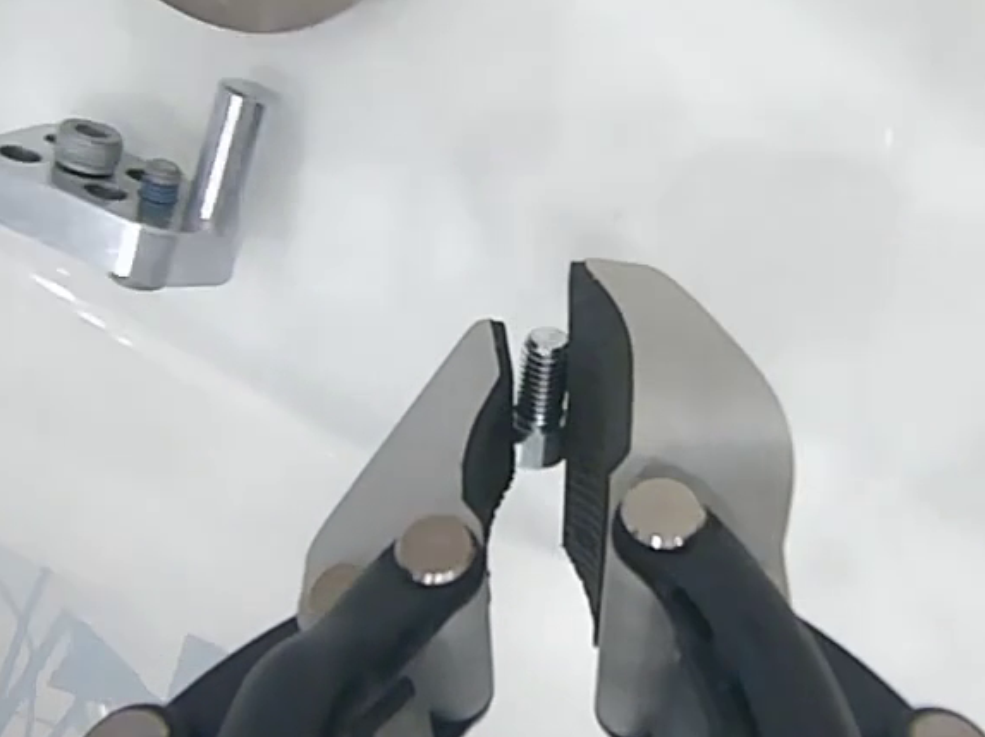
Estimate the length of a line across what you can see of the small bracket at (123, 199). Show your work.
Real size ≈ 3.0 cm
Edges: (107, 125), (143, 289)
Apparent size = sqrt((143 - 107)^2 + (289 - 125)^2) = 168 px
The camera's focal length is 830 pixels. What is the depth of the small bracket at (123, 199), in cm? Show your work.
Distance from the camera = focal length * real size / apparent size = 830 * 3.0 / 168 = 14.8 cm
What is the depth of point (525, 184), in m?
0.141
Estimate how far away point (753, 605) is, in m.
0.077
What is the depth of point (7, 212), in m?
0.134
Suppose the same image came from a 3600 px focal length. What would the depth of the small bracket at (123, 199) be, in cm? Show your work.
Distance from the camera = focal length * real size / apparent size = 3600 * 3.0 / 168 = 64.3 cm
